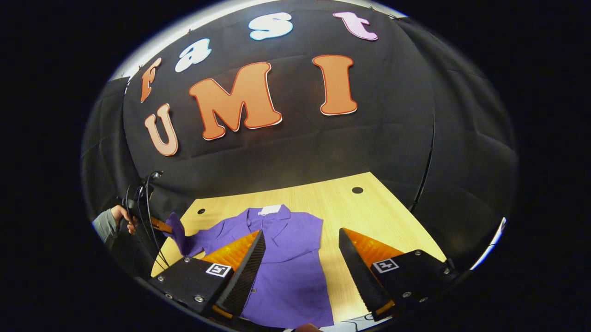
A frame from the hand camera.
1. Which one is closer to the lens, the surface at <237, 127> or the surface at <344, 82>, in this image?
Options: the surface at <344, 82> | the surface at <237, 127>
the surface at <344, 82>
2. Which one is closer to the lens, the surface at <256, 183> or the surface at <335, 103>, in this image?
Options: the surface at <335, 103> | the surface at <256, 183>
the surface at <335, 103>
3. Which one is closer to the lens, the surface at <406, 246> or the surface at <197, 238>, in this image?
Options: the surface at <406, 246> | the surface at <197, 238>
the surface at <406, 246>
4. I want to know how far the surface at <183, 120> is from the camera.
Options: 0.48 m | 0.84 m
0.48 m
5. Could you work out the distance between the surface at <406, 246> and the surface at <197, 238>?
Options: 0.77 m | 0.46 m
0.77 m
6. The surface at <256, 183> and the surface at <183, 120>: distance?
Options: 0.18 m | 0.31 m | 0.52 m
0.52 m
